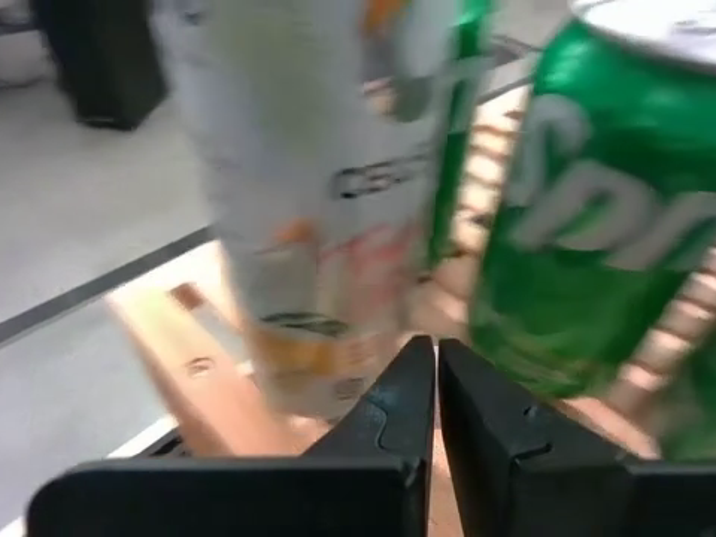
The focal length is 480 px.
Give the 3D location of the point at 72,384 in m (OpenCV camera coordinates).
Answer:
(-0.719, 0.293, 1.262)

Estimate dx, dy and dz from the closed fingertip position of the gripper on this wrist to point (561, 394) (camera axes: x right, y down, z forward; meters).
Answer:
(0.055, 0.025, 0.059)

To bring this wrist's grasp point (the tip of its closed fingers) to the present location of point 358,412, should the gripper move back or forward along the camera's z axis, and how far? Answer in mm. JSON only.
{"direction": "back", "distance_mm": 39}

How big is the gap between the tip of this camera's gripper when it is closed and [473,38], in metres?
0.094

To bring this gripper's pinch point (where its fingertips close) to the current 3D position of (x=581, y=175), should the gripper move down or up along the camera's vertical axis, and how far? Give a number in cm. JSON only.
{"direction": "up", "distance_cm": 4.2}

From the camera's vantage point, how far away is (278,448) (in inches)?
6.32

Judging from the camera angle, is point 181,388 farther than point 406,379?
Yes

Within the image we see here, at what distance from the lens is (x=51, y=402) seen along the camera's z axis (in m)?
1.225

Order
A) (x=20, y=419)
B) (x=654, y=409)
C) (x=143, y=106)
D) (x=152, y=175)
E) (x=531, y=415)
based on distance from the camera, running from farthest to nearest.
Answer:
(x=143, y=106) > (x=152, y=175) > (x=20, y=419) > (x=654, y=409) > (x=531, y=415)

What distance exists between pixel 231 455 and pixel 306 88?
0.410 feet

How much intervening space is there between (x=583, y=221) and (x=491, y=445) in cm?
7.1

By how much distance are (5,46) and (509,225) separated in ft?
9.183

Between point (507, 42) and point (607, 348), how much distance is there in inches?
125.32

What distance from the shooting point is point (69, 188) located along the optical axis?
1805mm

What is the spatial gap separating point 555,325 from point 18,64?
9.267 feet

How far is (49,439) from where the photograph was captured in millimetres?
1159

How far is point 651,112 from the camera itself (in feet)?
0.311

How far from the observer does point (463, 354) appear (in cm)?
9.3

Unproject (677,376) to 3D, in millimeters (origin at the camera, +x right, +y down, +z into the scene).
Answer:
(105, 35, 149)

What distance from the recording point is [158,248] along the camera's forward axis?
63.31 inches

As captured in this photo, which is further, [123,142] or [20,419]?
[123,142]

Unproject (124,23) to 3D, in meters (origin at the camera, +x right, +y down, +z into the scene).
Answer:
(-0.907, -0.957, 1.945)

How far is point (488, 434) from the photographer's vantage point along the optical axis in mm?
66

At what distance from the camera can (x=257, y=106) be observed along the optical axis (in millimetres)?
86

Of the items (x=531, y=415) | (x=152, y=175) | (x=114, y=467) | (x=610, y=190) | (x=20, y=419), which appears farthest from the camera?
(x=152, y=175)

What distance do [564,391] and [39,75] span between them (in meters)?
2.843

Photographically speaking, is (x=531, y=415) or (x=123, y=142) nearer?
(x=531, y=415)
